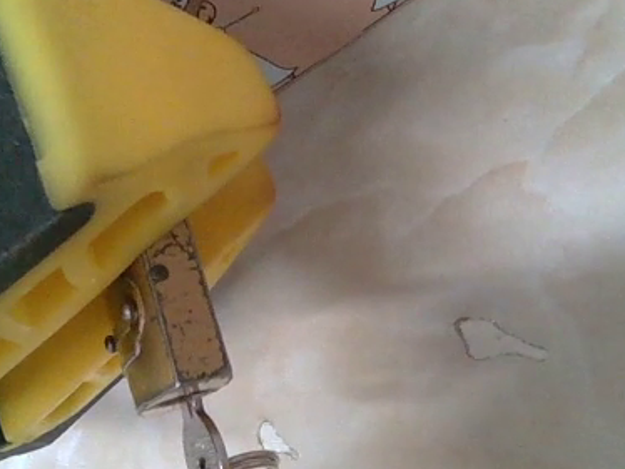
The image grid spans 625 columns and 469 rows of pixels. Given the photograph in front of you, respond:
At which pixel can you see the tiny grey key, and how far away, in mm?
(201, 448), 96 mm

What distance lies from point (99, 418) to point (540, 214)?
0.130 metres

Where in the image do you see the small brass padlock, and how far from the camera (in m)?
(176, 319), 0.084 m

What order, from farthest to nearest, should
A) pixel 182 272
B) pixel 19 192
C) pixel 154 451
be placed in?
pixel 154 451 > pixel 182 272 > pixel 19 192

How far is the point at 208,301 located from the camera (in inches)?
3.39

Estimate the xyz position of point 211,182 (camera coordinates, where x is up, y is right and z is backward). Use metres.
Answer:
(0.007, -0.013, -0.086)

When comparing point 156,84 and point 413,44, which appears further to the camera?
point 413,44

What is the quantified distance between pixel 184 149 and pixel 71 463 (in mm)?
143

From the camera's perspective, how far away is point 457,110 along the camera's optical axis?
0.126 m

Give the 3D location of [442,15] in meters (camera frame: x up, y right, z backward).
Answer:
(0.043, 0.026, -0.134)

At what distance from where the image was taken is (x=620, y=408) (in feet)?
0.312

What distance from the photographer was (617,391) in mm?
96

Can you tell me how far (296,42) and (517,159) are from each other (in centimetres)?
5.6

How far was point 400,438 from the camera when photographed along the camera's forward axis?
11.7cm

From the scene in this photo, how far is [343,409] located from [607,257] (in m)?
0.056

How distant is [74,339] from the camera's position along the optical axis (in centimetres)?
10.3

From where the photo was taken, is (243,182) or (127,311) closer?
(127,311)

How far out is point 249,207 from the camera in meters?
0.116

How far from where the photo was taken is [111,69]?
0.073 m
